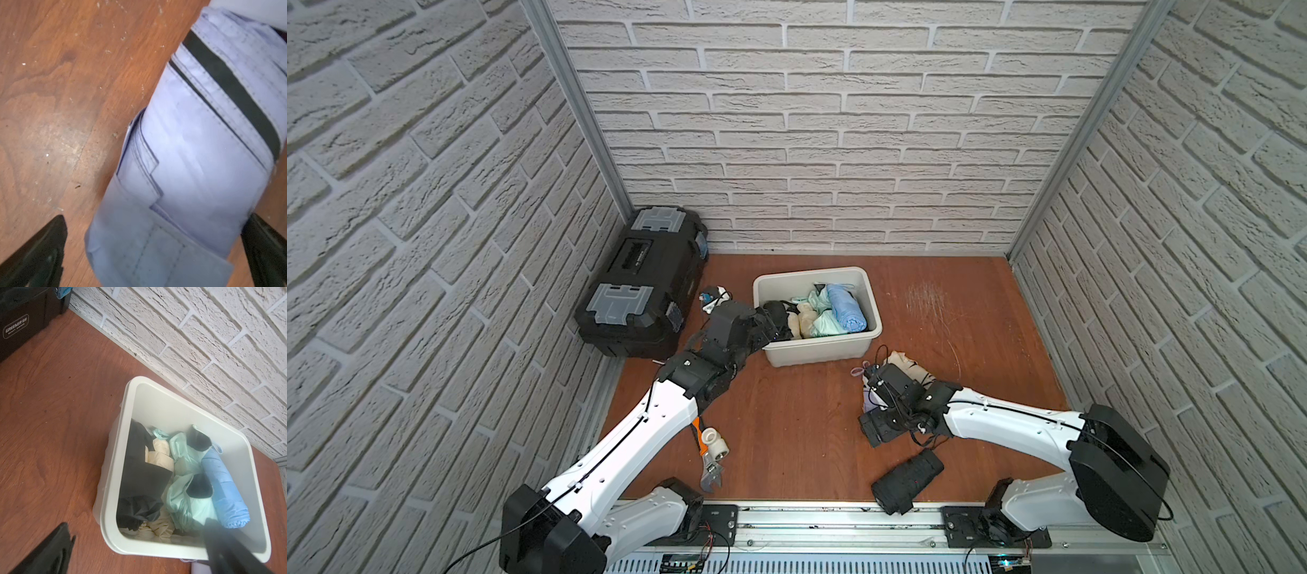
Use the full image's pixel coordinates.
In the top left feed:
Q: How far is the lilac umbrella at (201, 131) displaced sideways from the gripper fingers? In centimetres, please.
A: Right 1.7 cm.
